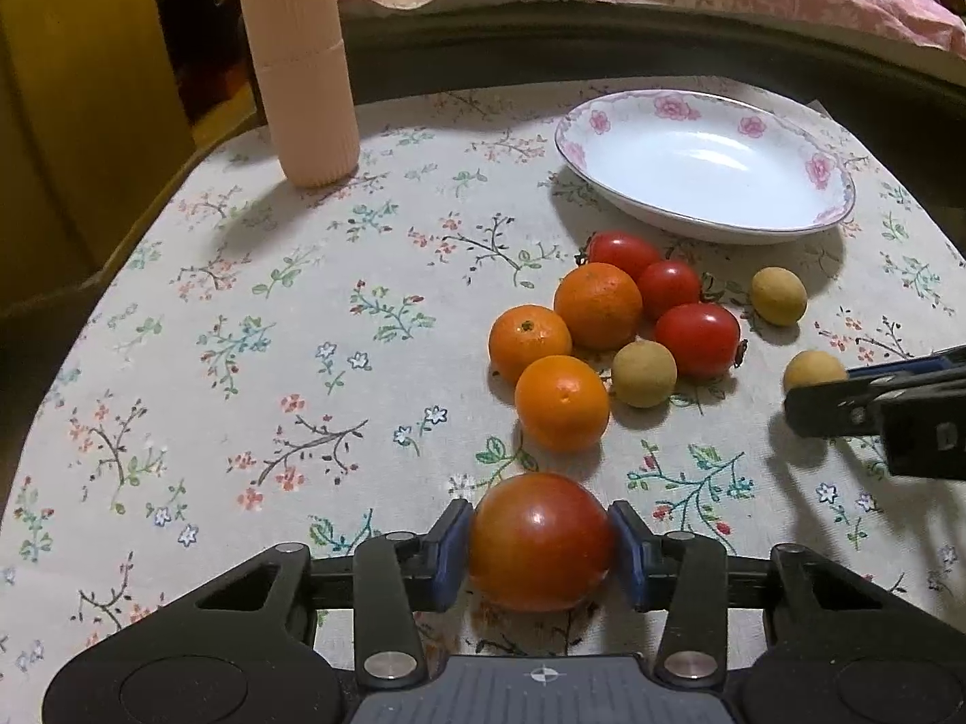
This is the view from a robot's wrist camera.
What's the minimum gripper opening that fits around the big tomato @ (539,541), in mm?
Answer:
38 mm
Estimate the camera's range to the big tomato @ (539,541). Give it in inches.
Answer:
4.8 in
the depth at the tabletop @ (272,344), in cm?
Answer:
21.8 cm
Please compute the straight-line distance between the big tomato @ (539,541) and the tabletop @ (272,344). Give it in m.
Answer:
0.171 m
